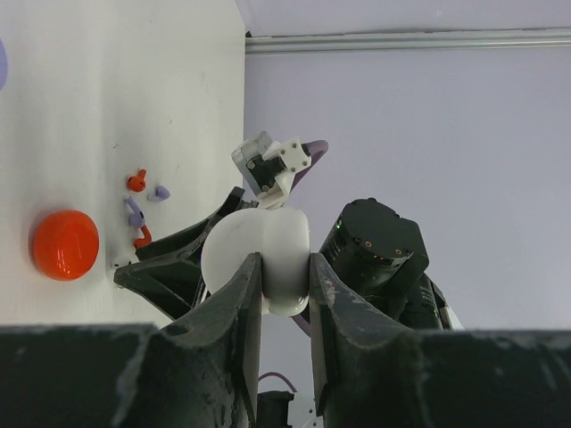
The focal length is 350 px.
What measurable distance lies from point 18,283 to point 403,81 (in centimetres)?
85.1

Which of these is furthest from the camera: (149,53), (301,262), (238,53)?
(238,53)

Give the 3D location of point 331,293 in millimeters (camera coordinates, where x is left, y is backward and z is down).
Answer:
(-11, -96, 22)

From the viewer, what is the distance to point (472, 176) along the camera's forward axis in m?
0.820

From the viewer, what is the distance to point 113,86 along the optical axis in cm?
30.6

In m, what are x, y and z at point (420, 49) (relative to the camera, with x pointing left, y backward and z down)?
(-0.315, -0.838, -0.398)

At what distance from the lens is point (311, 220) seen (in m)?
0.860

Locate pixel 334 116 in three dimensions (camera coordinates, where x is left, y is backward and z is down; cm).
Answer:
(-10.6, -85.9, -23.9)

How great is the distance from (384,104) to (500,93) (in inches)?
10.60

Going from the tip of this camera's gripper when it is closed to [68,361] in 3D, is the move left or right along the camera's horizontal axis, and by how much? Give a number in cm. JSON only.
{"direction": "left", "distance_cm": 1.9}

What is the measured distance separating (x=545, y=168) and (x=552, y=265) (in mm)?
227

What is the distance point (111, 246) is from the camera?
306mm

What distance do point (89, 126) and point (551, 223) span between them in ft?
3.061

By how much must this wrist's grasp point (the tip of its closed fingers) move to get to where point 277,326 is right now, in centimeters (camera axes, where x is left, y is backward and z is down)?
(3.3, -72.9, 26.8)

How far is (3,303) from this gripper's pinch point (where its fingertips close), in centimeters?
17.7

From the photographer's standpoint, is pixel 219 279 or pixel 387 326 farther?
pixel 219 279

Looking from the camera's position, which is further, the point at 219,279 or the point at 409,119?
the point at 409,119

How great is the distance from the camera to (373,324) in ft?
0.247

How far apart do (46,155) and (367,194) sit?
2.315 feet

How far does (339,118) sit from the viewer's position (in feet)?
2.813

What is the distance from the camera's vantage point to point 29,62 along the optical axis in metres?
0.218

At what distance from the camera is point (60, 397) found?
31mm

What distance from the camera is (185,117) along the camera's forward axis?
0.468 meters

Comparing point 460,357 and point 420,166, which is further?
point 420,166

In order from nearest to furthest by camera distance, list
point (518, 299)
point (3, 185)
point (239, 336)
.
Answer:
point (239, 336)
point (3, 185)
point (518, 299)

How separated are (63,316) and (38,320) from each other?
0.024m

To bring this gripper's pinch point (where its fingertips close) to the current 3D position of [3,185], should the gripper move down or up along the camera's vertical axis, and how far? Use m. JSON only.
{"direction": "up", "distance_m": 0.035}
